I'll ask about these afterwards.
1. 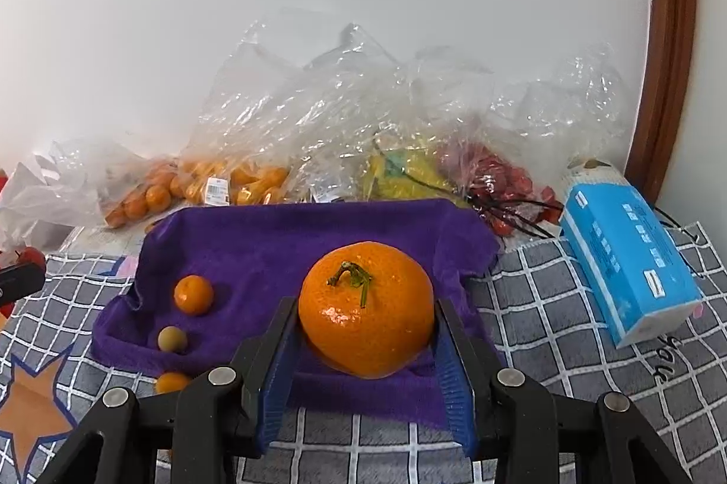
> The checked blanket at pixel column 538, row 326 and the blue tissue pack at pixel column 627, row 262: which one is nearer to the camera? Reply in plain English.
The blue tissue pack, by the look of it.
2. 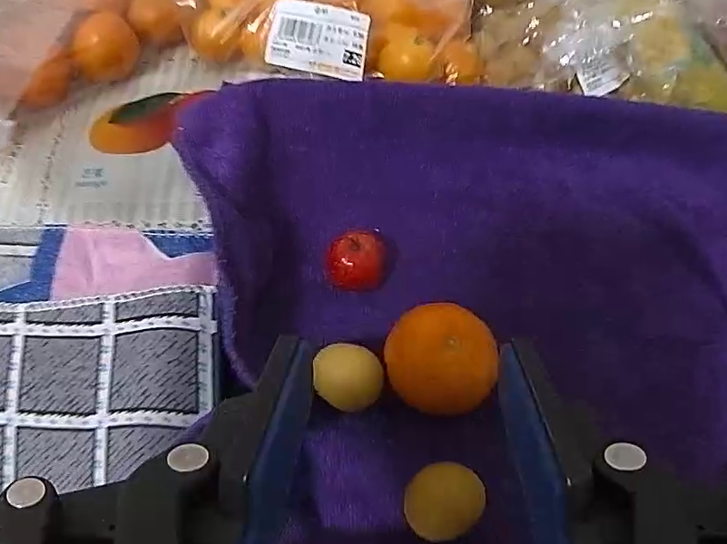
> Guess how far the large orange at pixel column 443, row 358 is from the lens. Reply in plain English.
Estimated at 18.5 centimetres.
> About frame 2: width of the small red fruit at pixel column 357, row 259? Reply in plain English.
It measures about 2.5 centimetres.
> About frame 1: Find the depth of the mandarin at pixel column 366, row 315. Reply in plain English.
9.7 centimetres from the camera.
